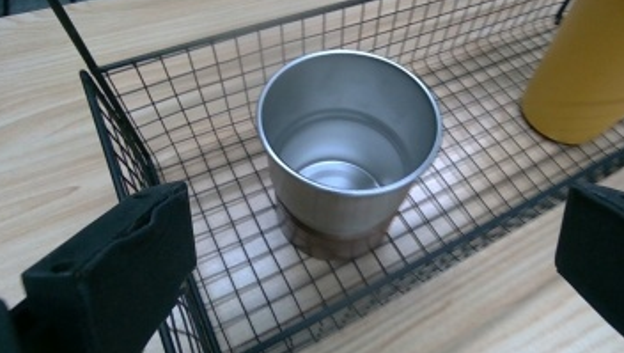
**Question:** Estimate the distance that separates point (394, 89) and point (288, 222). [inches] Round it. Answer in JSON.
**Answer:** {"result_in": 3}

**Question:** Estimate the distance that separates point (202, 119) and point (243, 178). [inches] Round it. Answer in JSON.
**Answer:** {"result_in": 2}

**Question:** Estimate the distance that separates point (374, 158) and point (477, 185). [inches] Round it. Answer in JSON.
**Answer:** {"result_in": 3}

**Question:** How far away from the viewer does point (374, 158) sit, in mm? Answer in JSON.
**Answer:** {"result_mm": 231}

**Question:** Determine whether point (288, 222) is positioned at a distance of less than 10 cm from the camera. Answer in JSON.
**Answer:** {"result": false}

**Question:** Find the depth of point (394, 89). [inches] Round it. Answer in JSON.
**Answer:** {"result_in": 7}

